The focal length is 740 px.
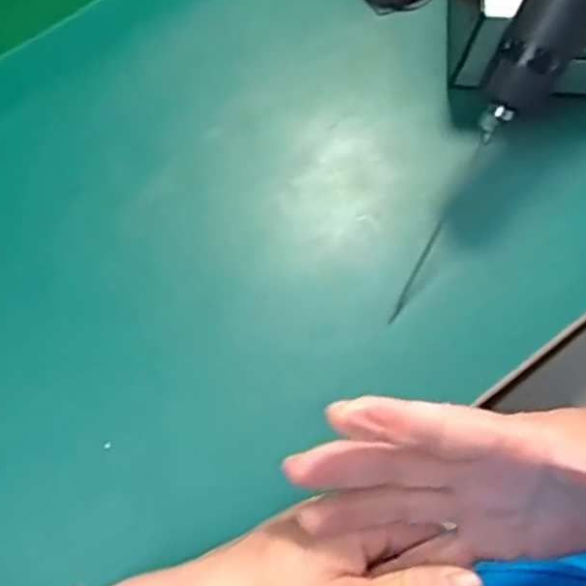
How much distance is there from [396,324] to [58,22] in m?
0.297

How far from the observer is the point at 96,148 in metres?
0.442

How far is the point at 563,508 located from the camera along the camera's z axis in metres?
0.289

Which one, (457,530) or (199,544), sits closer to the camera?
(457,530)

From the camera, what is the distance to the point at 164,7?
47.3 centimetres

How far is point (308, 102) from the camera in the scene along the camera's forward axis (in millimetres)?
471

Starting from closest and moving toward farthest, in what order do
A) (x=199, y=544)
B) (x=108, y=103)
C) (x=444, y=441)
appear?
(x=444, y=441), (x=199, y=544), (x=108, y=103)

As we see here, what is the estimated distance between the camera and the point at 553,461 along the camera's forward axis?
0.268 meters

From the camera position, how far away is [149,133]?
446 mm

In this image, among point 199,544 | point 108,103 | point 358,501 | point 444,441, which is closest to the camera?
point 444,441

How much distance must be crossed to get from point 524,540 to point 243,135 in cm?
27.3

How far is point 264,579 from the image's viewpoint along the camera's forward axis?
0.287 meters

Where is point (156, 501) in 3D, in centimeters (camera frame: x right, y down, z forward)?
(-7.6, 11.3, 41.4)

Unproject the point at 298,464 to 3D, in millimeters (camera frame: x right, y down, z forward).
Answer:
(1, 62, 281)

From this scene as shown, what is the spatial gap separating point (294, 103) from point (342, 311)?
142 mm

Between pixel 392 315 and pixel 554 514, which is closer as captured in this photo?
pixel 554 514

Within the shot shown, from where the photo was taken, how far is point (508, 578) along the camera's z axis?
35.1 centimetres

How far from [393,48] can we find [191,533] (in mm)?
316

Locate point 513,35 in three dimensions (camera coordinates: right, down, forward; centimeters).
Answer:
(10.7, -12.6, 35.9)

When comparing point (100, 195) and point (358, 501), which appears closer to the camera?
point (358, 501)

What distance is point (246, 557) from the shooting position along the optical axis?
0.958 feet

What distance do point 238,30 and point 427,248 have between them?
189mm

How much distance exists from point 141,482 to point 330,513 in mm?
162
